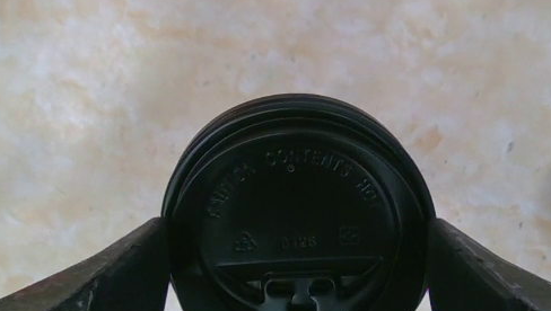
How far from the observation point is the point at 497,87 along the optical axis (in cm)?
33.4

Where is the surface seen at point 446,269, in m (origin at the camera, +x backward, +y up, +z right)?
(-0.119, -0.029, 0.043)

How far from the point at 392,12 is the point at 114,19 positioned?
20.0cm

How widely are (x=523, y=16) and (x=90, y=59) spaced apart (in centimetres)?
31.2

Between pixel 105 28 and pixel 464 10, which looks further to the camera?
pixel 105 28

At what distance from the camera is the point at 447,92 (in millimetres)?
338

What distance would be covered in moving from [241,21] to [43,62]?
0.149 m

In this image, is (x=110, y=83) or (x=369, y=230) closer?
(x=369, y=230)

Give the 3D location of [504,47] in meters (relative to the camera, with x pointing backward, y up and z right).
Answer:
(-0.333, 0.076, 0.162)

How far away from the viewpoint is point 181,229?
14.6 centimetres

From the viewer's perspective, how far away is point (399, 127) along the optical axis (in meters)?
0.342

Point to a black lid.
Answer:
[298,212]

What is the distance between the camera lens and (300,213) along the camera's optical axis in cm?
14.1

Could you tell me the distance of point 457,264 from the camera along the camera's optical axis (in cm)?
11.1

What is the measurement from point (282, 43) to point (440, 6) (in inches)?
4.53

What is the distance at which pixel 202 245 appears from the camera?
146 millimetres

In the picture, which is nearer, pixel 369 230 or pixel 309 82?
pixel 369 230

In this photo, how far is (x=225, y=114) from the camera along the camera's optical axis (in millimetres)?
147
